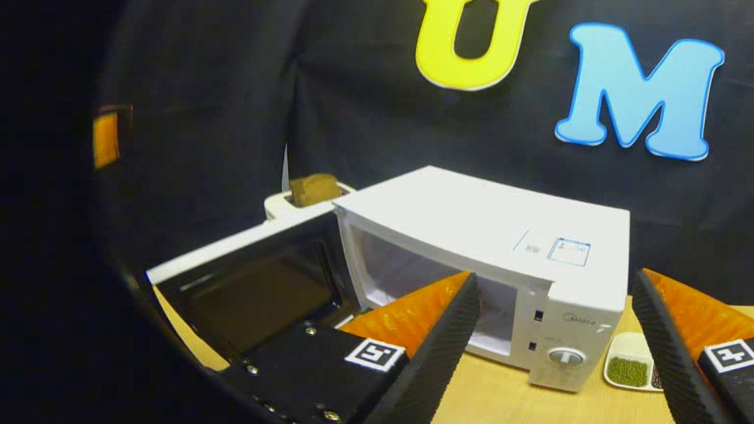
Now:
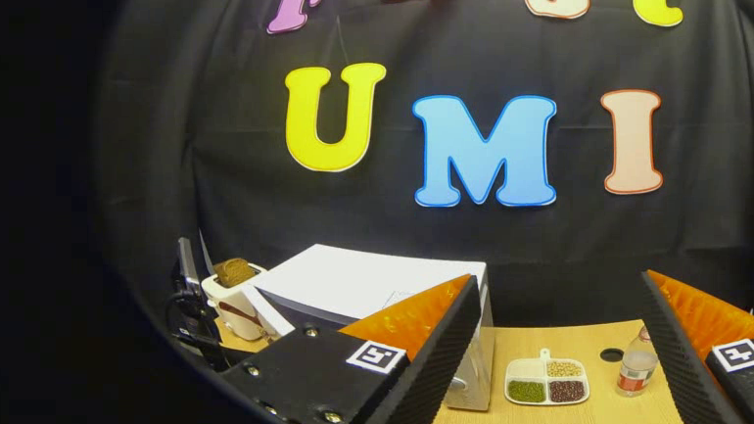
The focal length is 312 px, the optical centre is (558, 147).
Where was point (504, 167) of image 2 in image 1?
[661, 111]
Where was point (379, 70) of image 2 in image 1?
out of view
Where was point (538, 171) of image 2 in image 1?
[694, 122]
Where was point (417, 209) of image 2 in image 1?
[554, 143]
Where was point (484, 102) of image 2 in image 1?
[648, 39]
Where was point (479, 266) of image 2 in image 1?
[621, 215]
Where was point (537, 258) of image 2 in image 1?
[672, 219]
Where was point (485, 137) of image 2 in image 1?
[646, 75]
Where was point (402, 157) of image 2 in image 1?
[549, 84]
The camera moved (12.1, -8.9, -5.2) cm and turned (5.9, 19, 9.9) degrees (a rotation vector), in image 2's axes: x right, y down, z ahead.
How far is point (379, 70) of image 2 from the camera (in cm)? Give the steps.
Same point in image 1: out of view, so can't triangulate
Depth by eye ≈ 66.0 cm
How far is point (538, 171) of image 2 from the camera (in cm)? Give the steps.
Same point in image 1: (694, 122)
Lens distortion: too large to triangulate
Depth by eye ≈ 74.7 cm
